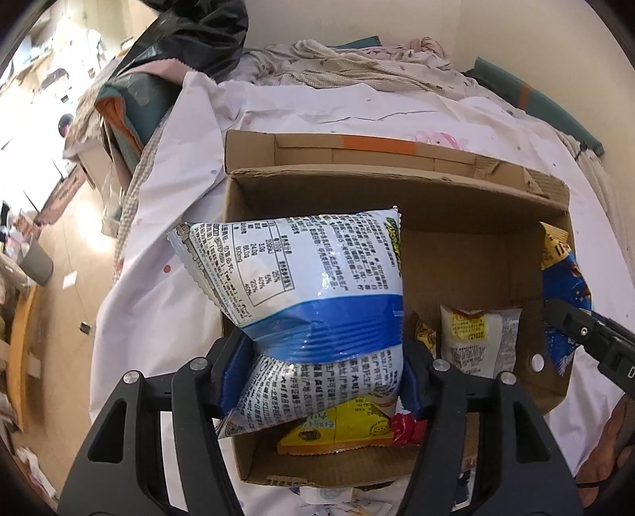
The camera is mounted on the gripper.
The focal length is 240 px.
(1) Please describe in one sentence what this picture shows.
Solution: A black two-jawed gripper holds a printed snack bag above a cardboard box containing other packets, which rests on a white sheet in a cluttered room.
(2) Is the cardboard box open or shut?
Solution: It is open.
(3) I'm trying to tell which is farther from the camera, the spot at pixel (383, 129) or the point near (470, 327). Tell me briefly.
Solution: I think the spot at pixel (383, 129).
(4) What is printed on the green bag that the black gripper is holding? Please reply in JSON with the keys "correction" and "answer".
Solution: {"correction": "The bag held by the gripper is white and blue, not green.", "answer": "Small dark text is printed on it."}
(5) If you measured from the camera, would the open brown cardboard box near (396, 187) or the spot at pixel (243, 403) be closer? Tell me briefly.
Solution: The spot at pixel (243, 403) is the nearer one.
(6) Given 10 cm, is the puffy white-and-blue printed snack bag near (313, 302) nearer the camera than that? Answer yes or no.
Solution: yes
(7) How far off is the flat yellow snack packet near (341, 429) from whoever took this picture, in cm? Tell me briefly.
Solution: It's roughly 12.8 cm from the lens.
